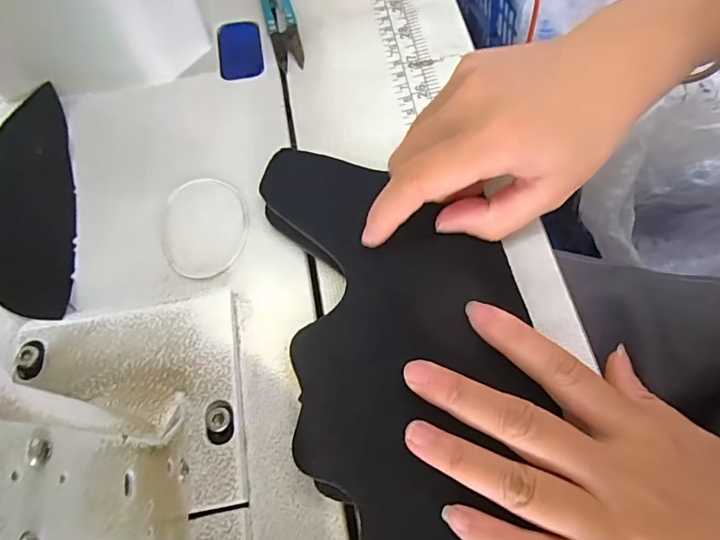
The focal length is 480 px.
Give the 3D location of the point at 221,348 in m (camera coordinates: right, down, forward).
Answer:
(-0.064, 0.036, 0.221)

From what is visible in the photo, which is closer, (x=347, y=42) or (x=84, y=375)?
(x=84, y=375)

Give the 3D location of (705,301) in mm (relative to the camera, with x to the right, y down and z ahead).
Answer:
(271, 25, 368)

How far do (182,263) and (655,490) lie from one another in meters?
0.23

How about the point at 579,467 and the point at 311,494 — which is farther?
the point at 311,494

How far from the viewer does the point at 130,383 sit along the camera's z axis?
0.706 feet

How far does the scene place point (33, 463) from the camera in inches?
4.27

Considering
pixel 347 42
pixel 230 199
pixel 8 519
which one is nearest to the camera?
pixel 8 519

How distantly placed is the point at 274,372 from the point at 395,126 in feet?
0.50

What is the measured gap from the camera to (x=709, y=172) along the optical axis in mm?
391

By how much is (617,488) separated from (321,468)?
0.363ft

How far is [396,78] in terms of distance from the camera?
0.29m

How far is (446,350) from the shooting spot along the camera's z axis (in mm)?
218

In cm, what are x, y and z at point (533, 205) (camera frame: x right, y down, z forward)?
(7.6, -2.8, 20.7)

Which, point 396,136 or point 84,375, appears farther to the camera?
point 396,136

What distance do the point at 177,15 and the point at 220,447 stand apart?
24.3 cm

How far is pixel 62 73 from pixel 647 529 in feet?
1.20

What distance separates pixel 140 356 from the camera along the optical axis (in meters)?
0.22

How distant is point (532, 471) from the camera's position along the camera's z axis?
0.573 feet

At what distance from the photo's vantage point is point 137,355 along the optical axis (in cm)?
22.0

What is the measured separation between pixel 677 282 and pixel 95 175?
428mm

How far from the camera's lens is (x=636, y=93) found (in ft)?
0.65

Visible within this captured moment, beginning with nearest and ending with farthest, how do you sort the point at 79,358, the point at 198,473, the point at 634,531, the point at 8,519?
the point at 8,519 < the point at 634,531 < the point at 198,473 < the point at 79,358
